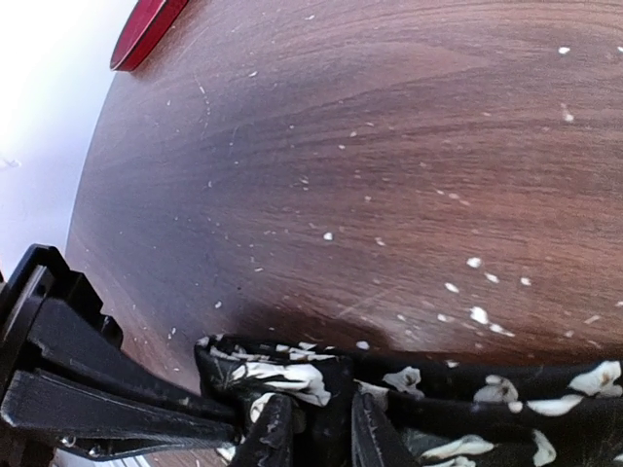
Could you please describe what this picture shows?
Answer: A black gripper is positioned at a folded black cloth with a pale floral pattern on a brown wood-grain surface scattered with small white specks, with part of a red object near the top edge.
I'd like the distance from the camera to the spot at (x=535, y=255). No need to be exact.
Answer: 78mm.
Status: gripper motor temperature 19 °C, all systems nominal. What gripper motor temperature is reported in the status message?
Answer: 19 °C
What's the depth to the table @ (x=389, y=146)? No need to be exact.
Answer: 114mm.
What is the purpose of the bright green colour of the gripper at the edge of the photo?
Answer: The gripper is black rather than bright green.
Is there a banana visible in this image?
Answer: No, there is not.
